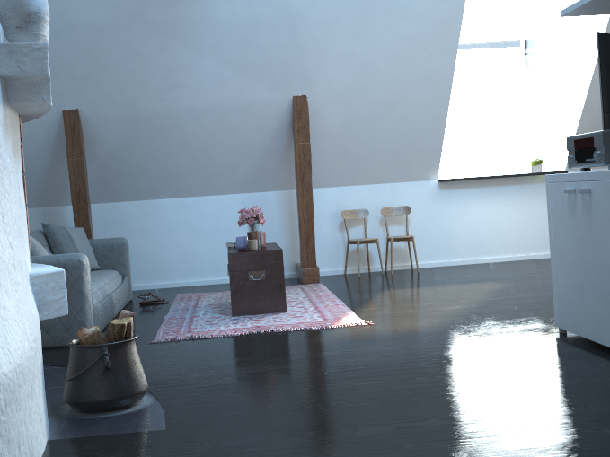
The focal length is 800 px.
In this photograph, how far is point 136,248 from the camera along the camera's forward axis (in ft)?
27.7

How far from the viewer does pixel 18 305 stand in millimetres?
2927

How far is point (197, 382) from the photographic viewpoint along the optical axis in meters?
4.04

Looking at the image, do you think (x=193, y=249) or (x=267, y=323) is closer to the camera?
(x=267, y=323)

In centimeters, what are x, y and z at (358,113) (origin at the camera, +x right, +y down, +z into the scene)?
(54, -116, 801)

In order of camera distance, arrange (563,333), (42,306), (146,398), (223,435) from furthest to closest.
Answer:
1. (563,333)
2. (146,398)
3. (42,306)
4. (223,435)

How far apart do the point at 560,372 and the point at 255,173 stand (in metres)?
5.09

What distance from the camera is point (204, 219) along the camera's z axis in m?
8.52

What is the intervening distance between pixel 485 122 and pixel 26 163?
19.2 meters

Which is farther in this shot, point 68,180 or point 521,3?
point 68,180

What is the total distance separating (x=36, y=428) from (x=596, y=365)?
2530 millimetres

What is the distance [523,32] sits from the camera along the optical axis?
8972 millimetres

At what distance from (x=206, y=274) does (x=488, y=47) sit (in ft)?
27.8

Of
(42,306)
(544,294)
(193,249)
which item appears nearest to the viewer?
(42,306)

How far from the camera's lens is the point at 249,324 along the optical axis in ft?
18.7

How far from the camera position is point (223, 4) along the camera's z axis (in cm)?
702

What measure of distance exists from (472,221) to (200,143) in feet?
10.2

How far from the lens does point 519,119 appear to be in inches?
985

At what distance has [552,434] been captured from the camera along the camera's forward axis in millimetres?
2870

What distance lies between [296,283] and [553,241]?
3.84 meters

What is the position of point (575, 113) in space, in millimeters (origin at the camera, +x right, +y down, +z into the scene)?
(2872, -1223, 8491)

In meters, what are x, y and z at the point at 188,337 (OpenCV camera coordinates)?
(-0.78, 0.72, 5.29)

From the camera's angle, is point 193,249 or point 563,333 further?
point 193,249
